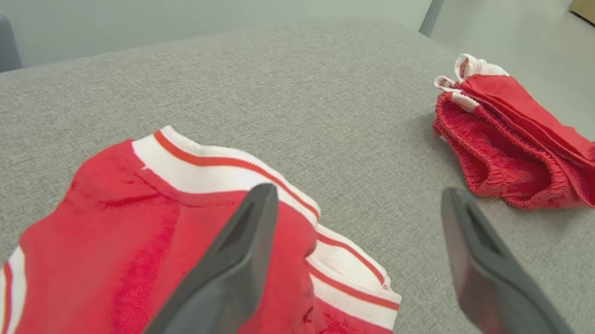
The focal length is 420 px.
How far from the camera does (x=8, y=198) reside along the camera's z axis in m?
0.214

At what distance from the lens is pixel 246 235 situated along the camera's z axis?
0.083m

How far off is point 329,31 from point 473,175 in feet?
0.796

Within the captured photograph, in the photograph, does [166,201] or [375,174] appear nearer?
[166,201]

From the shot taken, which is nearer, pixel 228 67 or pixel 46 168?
pixel 46 168

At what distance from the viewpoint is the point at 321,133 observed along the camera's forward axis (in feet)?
0.996

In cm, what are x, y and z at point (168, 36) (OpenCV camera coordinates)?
(-21.3, -21.7, 71.9)

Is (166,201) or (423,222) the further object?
(423,222)

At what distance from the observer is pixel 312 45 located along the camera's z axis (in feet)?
1.363

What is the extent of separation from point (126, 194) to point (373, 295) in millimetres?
116

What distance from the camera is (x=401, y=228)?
10.02 inches

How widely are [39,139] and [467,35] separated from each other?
5.639ft

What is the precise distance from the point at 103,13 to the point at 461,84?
0.547 m

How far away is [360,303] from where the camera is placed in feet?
0.620

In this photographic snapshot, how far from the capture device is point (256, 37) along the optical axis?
0.406m

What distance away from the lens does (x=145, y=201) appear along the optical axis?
0.512ft

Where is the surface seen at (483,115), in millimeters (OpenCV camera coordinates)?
(140, -39, 299)

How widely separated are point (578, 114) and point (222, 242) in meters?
1.679

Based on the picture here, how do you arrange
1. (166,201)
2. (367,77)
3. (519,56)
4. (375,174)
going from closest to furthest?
(166,201)
(375,174)
(367,77)
(519,56)

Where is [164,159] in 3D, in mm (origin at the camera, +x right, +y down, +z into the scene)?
(-50, -3, 164)

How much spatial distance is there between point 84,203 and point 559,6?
9.119ft

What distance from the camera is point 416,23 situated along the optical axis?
1.080 metres

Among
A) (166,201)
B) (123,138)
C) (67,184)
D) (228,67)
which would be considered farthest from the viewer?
(228,67)
